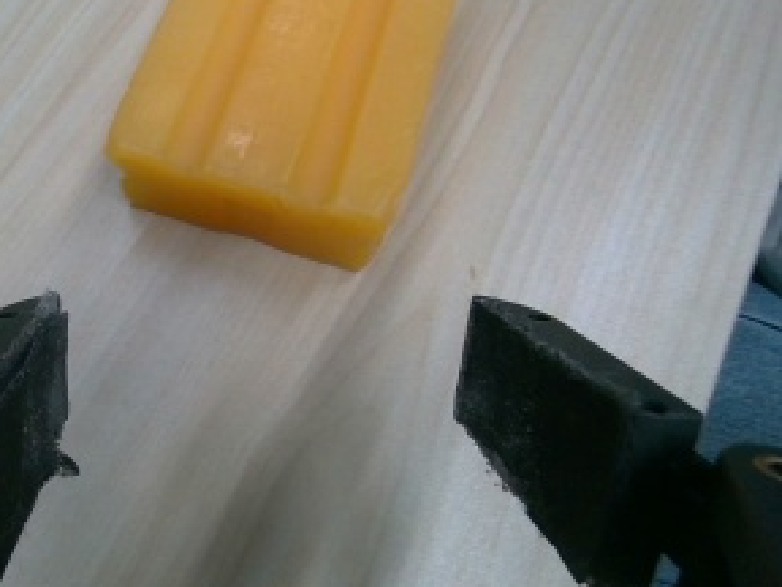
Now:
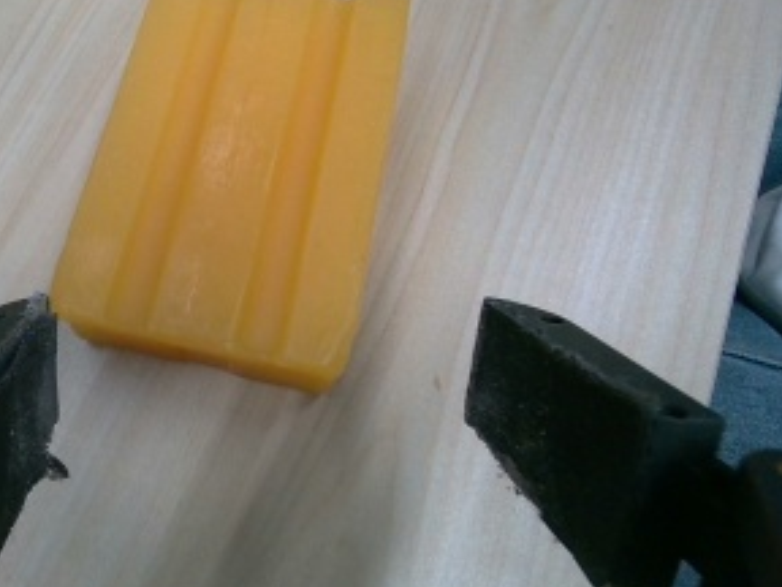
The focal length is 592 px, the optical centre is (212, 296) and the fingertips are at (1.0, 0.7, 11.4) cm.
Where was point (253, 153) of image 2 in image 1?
[318, 23]
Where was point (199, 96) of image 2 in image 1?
out of view
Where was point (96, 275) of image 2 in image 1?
[157, 117]
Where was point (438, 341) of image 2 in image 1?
[476, 234]
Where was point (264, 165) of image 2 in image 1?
[328, 34]
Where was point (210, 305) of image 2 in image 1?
[265, 154]
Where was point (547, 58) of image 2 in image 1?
out of view
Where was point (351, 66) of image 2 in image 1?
out of view
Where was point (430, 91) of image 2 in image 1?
[483, 11]
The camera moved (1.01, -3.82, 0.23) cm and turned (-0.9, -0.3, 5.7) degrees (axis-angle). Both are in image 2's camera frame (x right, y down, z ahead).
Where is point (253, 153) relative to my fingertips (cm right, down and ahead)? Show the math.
In image 1: (318, 23)
Lens distortion: small
Without the rotation = (318, 23) rotated by (0.9, 0.3, -5.7) degrees = (294, 2)
Parallax in y = 2 - 153 = -151 px
Pixels from centre = 2 - 296 = -294 px
Depth = (focal length × move down - pixels from centre × move ahead) / parallax = (592 × (-3.82) - (-294) × 0.23) / (-151) = (-2261.44 - (-67.62)) / (-151) = -2193.82 / (-151) = 14.5 cm
Right of the camera = (x - centre x) × depth / focal length = (253 - 212) × 14.5 / 592 = 1.0 cm
Down from the camera = (y - centre y) × depth / focal length = (153 - 296) × 14.5 / 592 = -3.5 cm
From the fingertips = (right, down, depth) - fingertips = (1.0, -3.5, 14.5) - (1.0, 0.7, 11.4) = (0.0, -4.2, 3.1) cm
Between the fingers? no
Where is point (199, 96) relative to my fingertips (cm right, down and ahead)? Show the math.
In image 1: out of view, so can't triangulate
Estimated depth ≈ 15.1 cm
Right of the camera = (x - centre x) × depth / focal length = (199 - 212) × 15.1 / 592 = -0.3 cm
Down from the camera = (y - centre y) × depth / focal length = (96 - 296) × 15.1 / 592 = -5.1 cm
From the fingertips = (right, down, depth) - fingertips = (-0.3, -5.1, 15.1) - (1.0, 0.7, 11.4) = (-1.3, -5.8, 3.7) cm
Between the fingers? no
